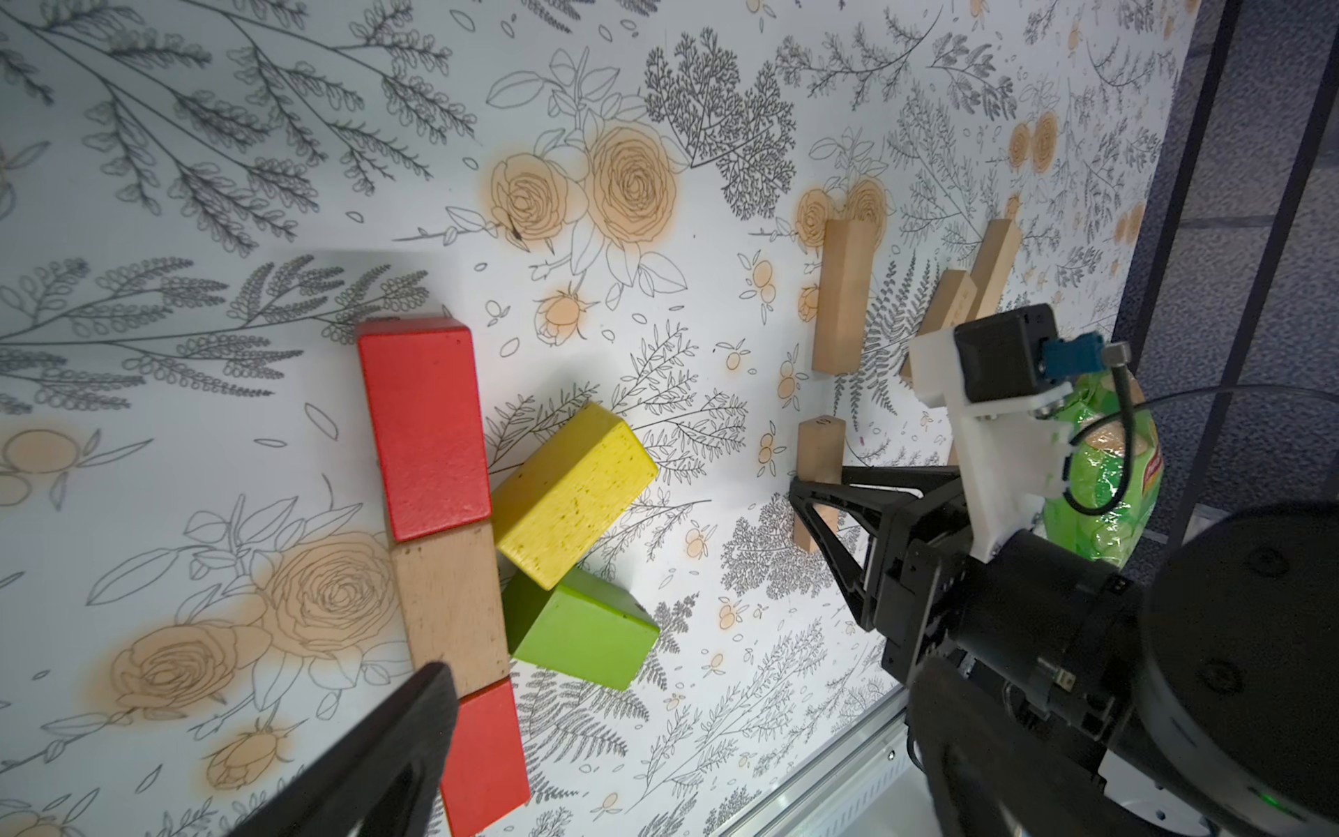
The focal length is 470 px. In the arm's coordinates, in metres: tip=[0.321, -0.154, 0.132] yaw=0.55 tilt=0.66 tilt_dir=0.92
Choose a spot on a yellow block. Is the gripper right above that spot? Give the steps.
Yellow block: pixel (560, 501)
Spot straight below the gripper: (533, 522)
Gap right in the image ≈ 0.010 m
Gap up in the image ≈ 0.005 m
Image right, in the arm's axes = (cos(yaw), sin(yaw)) = (cos(0.55), sin(0.55)) = (0.853, 0.523)
Image up, in the arm's axes = (-sin(yaw), cos(yaw)) = (-0.523, 0.853)
Move = gap right × image right + gap up × image up = 0.010 × (0.853, 0.523) + 0.005 × (-0.523, 0.853) = (0.006, 0.009) m
New position = tip + move = (0.321, -0.154) + (0.006, 0.009) = (0.327, -0.145) m
Length of the move = √(0.006² + 0.009²) = 0.011 m
Lined up (within 0.02 m)? 0.011 < 0.02, so yes
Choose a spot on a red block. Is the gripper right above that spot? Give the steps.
Red block: pixel (420, 381)
Spot straight below the gripper: (533, 522)
Gap right in the image ≈ -0.029 m
Gap up in the image ≈ 0.048 m
Image right, in the arm's axes = (cos(yaw), sin(yaw)) = (cos(0.55), sin(0.55)) = (0.853, 0.523)
Image up, in the arm's axes = (-sin(yaw), cos(yaw)) = (-0.523, 0.853)
Move = gap right × image right + gap up × image up = -0.029 × (0.853, 0.523) + 0.048 × (-0.523, 0.853) = (-0.050, 0.026) m
New position = tip + move = (0.321, -0.154) + (-0.050, 0.026) = (0.271, -0.128) m
Length of the move = √((-0.050)² + 0.026²) = 0.056 m
Lined up (within 0.02 m)? 0.056 ≥ 0.02, so no
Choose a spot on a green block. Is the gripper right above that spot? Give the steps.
Green block: pixel (579, 629)
Spot straight below the gripper: (533, 522)
Gap right in the image ≈ 0.015 m
Gap up in the image ≈ -0.048 m
Image right, in the arm's axes = (cos(yaw), sin(yaw)) = (cos(0.55), sin(0.55)) = (0.853, 0.523)
Image up, in the arm's axes = (-sin(yaw), cos(yaw)) = (-0.523, 0.853)
Move = gap right × image right + gap up × image up = 0.015 × (0.853, 0.523) + (-0.048) × (-0.523, 0.853) = (0.038, -0.033) m
New position = tip + move = (0.321, -0.154) + (0.038, -0.033) = (0.359, -0.187) m
Length of the move = √(0.038² + (-0.033)²) = 0.050 m
Lined up (within 0.02 m)? 0.050 ≥ 0.02, so no
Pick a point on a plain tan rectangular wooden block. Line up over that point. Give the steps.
Plain tan rectangular wooden block: pixel (848, 236)
Spot straight below the gripper: (533, 522)
Gap right in the image ≈ 0.171 m
Gap up in the image ≈ 0.096 m
Image right, in the arm's axes = (cos(yaw), sin(yaw)) = (cos(0.55), sin(0.55)) = (0.853, 0.523)
Image up, in the arm's axes = (-sin(yaw), cos(yaw)) = (-0.523, 0.853)
Move = gap right × image right + gap up × image up = 0.171 × (0.853, 0.523) + 0.096 × (-0.523, 0.853) = (0.096, 0.171) m
New position = tip + move = (0.321, -0.154) + (0.096, 0.171) = (0.417, 0.017) m
Length of the move = √(0.096² + 0.171²) = 0.196 m
Lined up before the move (within 0.02 m)? 0.196 ≥ 0.02, so no
